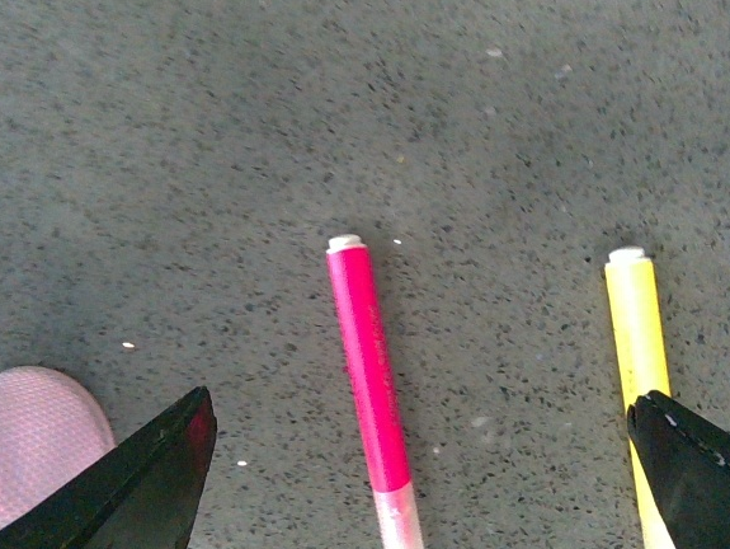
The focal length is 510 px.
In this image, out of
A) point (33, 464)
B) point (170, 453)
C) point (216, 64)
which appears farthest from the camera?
point (216, 64)

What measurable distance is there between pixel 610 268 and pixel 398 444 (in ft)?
0.329

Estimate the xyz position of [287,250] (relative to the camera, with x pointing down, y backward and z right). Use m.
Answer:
(-0.009, -0.206, -0.031)

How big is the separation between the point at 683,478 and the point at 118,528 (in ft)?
0.290

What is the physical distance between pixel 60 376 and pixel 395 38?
199 mm

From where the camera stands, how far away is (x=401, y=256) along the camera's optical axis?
0.198m

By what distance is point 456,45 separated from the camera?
0.196 meters

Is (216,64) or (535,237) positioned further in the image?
(216,64)

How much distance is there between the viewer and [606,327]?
0.185m

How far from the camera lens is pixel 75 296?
8.71 inches

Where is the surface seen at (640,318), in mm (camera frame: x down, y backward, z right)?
(15, -171, 95)

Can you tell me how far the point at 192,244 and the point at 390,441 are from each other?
114 mm

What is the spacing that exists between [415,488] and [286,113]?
0.520 ft

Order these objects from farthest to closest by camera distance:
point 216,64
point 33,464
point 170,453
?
point 216,64 → point 33,464 → point 170,453

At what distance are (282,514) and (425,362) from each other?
8.7 centimetres

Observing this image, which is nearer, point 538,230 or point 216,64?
point 538,230

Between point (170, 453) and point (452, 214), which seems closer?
point (170, 453)

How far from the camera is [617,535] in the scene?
183mm

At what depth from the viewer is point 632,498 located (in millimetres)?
182

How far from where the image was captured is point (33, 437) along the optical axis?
0.190 metres

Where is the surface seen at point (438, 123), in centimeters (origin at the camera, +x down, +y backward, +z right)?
(-5.8, -19.6, 2.8)

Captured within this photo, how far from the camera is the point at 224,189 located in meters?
0.211

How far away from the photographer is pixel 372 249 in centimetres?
20.0
